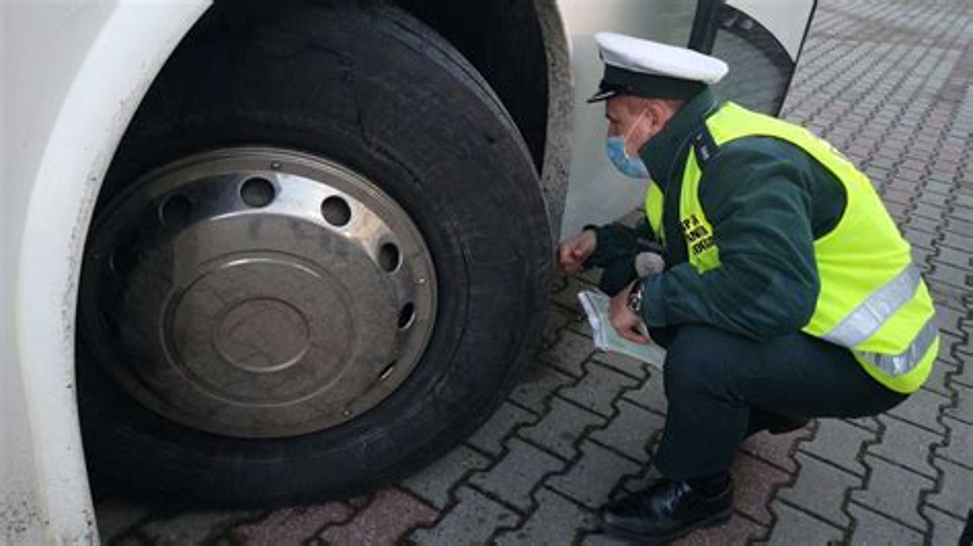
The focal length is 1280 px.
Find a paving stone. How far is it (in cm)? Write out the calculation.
Location: (518, 473)
Edge pixels: (487, 491), (553, 456)
Apparent size = √((553 - 487)² + (491 - 456)²) = 75 px
True size ≈ 17.3 cm
Distance = focal length × true size / apparent size = 1280 × 17.3 / 75 = 295.3 cm
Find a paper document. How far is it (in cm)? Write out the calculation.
Location: (612, 335)
Edge pixels: (577, 296), (659, 368)
Apparent size = √((659 - 577)² + (368 - 296)²) = 109 px
True size ≈ 24.0 cm
Distance = focal length × true size / apparent size = 1280 × 24.0 / 109 = 281.8 cm
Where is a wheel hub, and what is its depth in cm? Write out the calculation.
Location: (257, 292)
Edge pixels: (85, 284), (434, 304)
Apparent size = √((434 - 85)² + (304 - 284)²) = 350 px
True size ≈ 66.4 cm
Distance = focal length × true size / apparent size = 1280 × 66.4 / 350 = 242.8 cm
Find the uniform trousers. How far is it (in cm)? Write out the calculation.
Location: (750, 391)
Edge pixels: (670, 407), (906, 395)
Apparent size = √((906 - 670)² + (407 - 395)²) = 236 px
True size ≈ 49.4 cm
Distance = focal length × true size / apparent size = 1280 × 49.4 / 236 = 267.9 cm
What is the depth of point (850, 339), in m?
2.619
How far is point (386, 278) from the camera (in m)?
2.482
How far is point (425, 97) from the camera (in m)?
2.410
